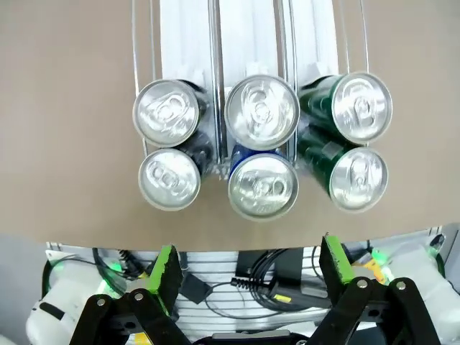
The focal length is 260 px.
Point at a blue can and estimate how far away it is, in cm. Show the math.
Position in the image: (262, 179)
Endpoints: (259, 221), (267, 151)
Size in the image = sqrt((267 - 259)^2 + (221 - 151)^2) = 70 px
Real size ≈ 5.3 cm
Distance from the camera = focal length * real size / size in the image = 260 * 5.3 / 70 = 19.7 cm
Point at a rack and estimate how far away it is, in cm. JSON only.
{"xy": [223, 41], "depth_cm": 27.6}
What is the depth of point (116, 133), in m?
0.320
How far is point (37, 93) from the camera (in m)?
0.298
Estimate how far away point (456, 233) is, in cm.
134.6
